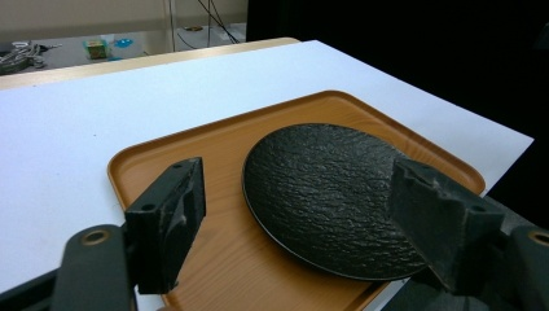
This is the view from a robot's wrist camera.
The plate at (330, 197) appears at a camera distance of 29.6 cm.
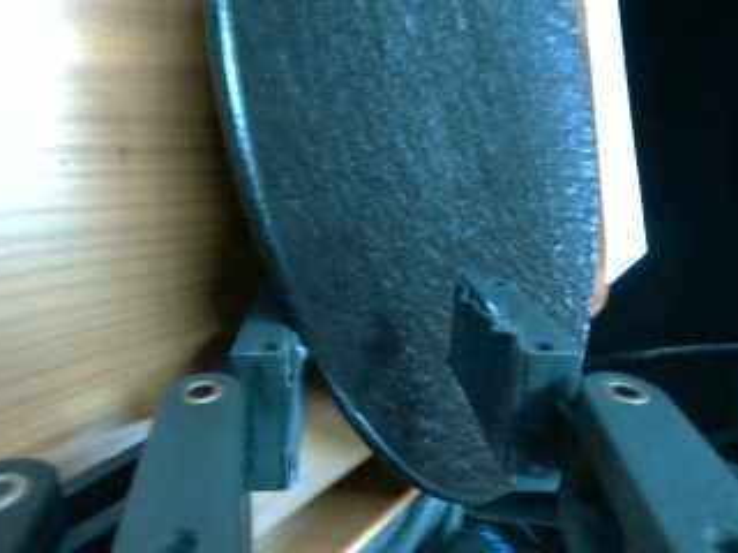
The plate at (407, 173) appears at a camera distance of 11.9 cm.
